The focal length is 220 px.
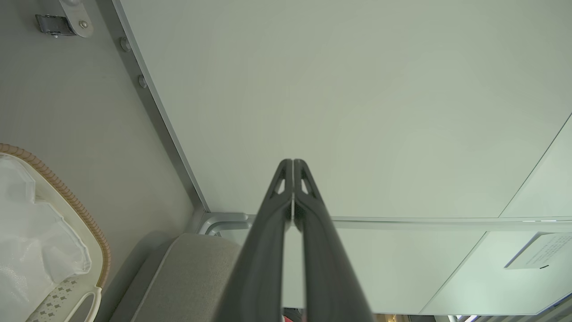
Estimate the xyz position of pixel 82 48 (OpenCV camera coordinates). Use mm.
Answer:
(-460, -235, 461)

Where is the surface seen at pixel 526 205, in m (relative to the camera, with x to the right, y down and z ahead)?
(0.812, 0.177, 0.692)

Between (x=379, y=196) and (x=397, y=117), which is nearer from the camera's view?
(x=397, y=117)

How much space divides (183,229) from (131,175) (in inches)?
13.26

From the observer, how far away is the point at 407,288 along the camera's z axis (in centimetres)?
106.9

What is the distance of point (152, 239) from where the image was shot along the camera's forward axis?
0.67 meters

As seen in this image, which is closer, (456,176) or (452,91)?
(452,91)

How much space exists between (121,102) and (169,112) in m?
0.12

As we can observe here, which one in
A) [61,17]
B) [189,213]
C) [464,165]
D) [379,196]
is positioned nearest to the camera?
[61,17]

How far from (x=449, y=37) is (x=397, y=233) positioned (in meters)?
0.68

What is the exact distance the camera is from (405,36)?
460 mm

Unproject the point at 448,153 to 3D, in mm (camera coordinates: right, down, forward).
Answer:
(466, -1, 615)

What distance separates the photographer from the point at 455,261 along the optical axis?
90.0cm

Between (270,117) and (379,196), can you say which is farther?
(379,196)

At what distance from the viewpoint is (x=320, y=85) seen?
0.55 metres

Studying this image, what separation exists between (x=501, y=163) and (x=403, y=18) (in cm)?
53.1

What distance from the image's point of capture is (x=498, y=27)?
427mm

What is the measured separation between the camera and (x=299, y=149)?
0.67 meters

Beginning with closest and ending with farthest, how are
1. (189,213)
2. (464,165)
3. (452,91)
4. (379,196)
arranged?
1. (452,91)
2. (464,165)
3. (379,196)
4. (189,213)

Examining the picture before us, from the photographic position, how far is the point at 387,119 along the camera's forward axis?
1.901ft

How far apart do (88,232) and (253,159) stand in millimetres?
440

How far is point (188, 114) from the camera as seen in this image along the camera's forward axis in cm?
62.9

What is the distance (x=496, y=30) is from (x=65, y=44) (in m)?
0.91
